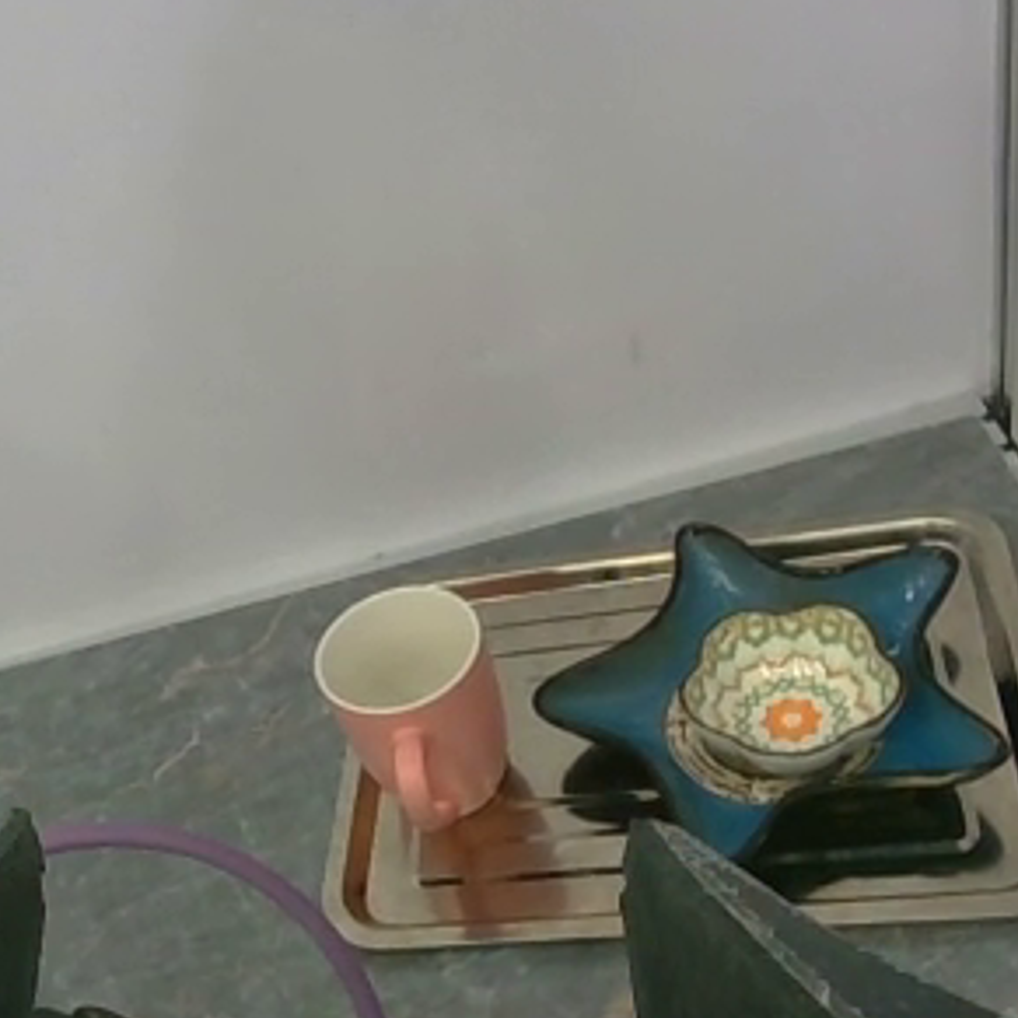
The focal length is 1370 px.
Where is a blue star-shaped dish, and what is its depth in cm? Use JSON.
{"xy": [613, 694], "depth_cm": 68.7}
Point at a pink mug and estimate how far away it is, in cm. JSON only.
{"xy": [404, 666], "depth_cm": 69.1}
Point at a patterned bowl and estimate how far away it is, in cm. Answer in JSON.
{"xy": [792, 690], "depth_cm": 66.0}
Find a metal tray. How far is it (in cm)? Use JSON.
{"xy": [995, 848], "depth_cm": 59.7}
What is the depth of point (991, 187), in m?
0.736
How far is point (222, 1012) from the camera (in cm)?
67.2
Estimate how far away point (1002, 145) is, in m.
0.713
